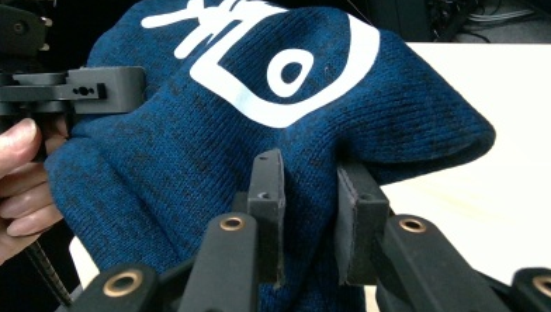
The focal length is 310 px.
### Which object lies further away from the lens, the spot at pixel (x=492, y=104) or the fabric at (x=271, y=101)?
spot at pixel (x=492, y=104)

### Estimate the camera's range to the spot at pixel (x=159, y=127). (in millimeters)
116

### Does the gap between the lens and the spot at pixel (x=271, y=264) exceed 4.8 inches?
No

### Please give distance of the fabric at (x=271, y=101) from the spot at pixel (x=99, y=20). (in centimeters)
106.1

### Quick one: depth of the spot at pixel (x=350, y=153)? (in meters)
0.093

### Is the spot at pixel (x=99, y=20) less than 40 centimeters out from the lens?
No

